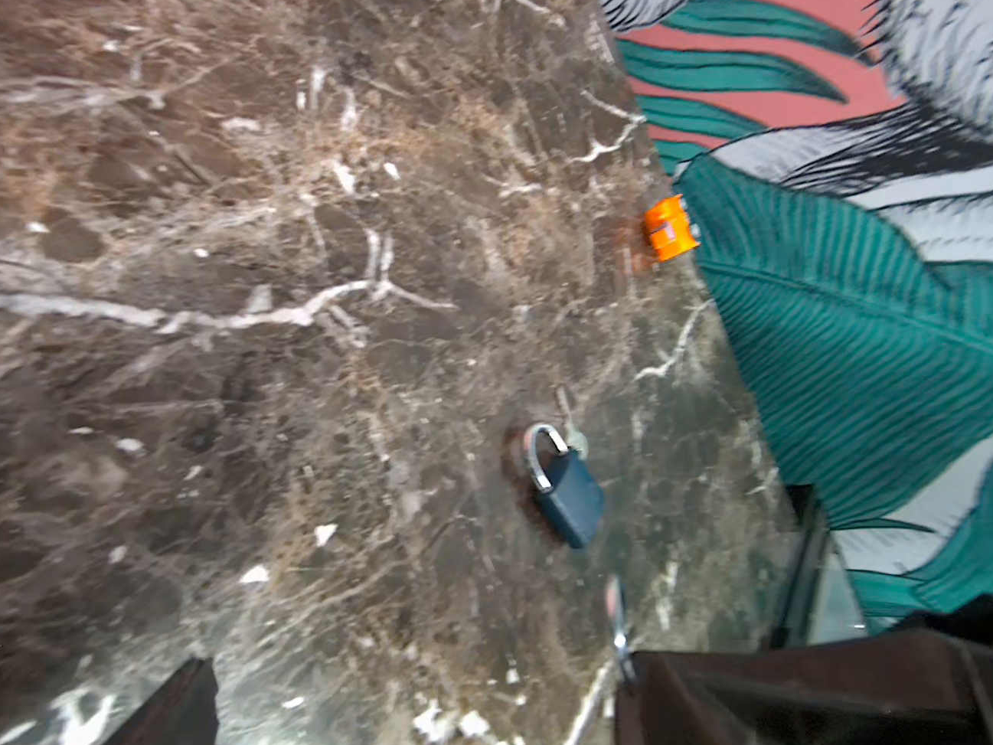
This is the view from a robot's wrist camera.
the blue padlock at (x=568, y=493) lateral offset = right: 7.7 cm
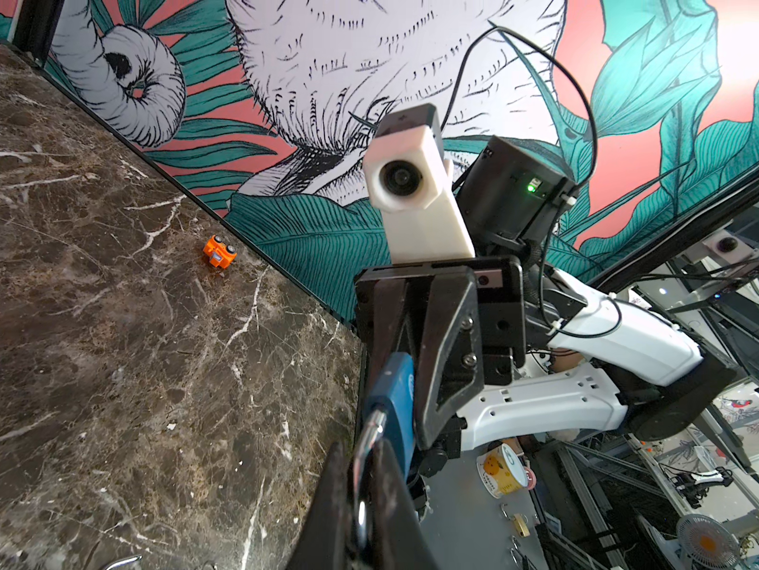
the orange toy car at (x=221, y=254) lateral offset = left: 19.9 cm
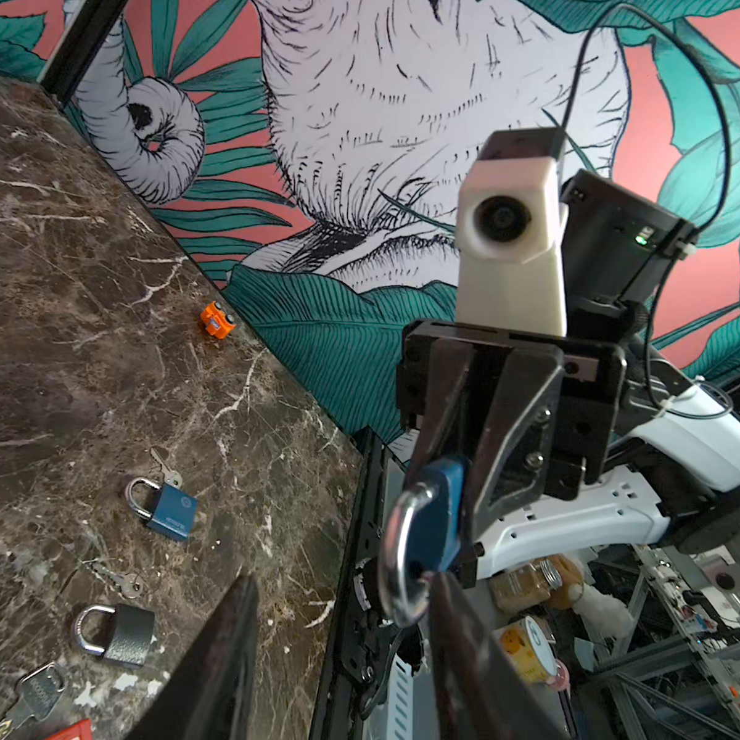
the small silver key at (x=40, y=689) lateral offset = left: 16.9 cm
